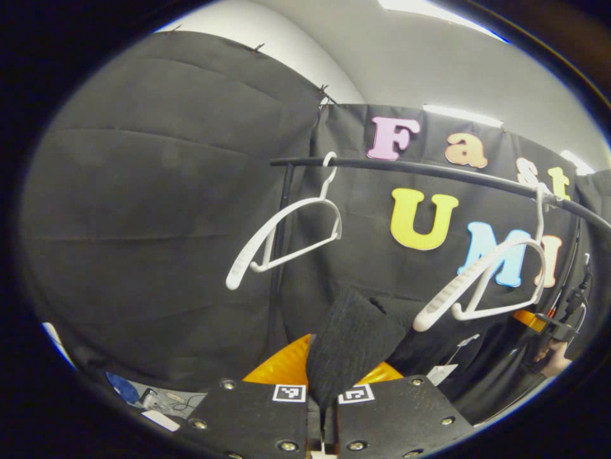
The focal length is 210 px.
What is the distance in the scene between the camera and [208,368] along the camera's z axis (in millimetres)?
719

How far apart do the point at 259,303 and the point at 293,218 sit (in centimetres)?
55.2

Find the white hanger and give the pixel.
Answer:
[486,287]

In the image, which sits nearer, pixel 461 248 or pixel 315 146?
pixel 461 248

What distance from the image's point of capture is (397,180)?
957mm

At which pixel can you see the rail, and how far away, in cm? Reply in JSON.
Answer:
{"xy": [435, 171], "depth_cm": 23.1}

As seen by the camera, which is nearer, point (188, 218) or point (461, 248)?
point (188, 218)

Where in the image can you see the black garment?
(352, 341)

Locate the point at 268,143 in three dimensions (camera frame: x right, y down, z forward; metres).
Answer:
(-0.186, -0.480, 0.909)

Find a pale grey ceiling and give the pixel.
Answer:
(422,64)

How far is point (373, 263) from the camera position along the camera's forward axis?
3.156 ft

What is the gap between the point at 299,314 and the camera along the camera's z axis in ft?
3.47

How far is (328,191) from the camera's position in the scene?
1089 mm

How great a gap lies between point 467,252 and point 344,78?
10.722ft

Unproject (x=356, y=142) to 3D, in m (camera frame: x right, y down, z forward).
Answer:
(0.297, -0.598, 1.099)

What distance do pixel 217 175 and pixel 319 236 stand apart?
612mm

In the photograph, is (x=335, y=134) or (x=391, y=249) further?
(x=335, y=134)

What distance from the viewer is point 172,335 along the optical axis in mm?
600

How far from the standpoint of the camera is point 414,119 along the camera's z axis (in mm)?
938

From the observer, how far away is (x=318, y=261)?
106.6 cm

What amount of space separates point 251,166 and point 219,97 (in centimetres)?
40.1
